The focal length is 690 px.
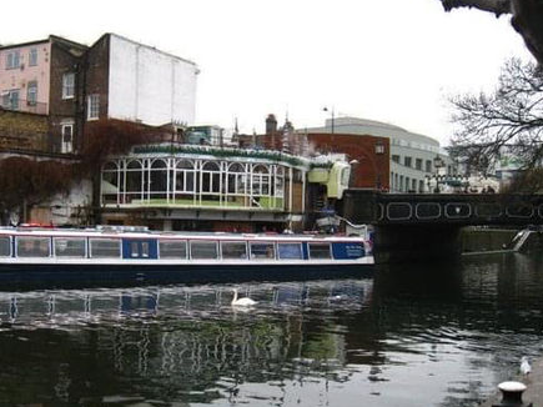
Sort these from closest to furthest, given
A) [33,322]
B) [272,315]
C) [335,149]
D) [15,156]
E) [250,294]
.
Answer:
[33,322]
[272,315]
[250,294]
[15,156]
[335,149]

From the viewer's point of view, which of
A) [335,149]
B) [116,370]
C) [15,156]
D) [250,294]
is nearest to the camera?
[116,370]

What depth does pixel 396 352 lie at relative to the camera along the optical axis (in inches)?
676

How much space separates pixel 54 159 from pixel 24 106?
21.0ft

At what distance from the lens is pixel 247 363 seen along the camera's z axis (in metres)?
15.0

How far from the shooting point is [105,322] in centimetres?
1962

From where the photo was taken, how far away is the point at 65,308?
22.0 meters

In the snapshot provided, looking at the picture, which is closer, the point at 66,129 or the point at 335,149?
the point at 66,129

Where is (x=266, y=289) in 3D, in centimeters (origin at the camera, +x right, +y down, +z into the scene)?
(-23, 385, 3103)

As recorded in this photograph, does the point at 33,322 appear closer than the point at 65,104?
Yes

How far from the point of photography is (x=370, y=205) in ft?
159

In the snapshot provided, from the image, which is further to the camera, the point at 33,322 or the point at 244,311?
the point at 244,311

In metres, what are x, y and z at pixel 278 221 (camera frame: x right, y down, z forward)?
(0.48, 1.18, 44.99)

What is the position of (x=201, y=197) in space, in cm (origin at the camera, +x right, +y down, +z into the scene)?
(-416, -33, 4097)

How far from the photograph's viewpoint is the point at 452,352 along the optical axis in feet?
57.3

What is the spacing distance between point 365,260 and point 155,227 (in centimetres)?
1261

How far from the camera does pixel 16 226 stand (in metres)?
29.5

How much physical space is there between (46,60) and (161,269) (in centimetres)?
2050

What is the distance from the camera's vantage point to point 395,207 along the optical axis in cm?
4871

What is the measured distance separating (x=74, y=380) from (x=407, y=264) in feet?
143

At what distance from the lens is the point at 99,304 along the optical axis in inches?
922

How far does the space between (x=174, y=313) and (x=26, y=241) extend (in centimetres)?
1002

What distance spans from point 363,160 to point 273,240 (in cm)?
3180
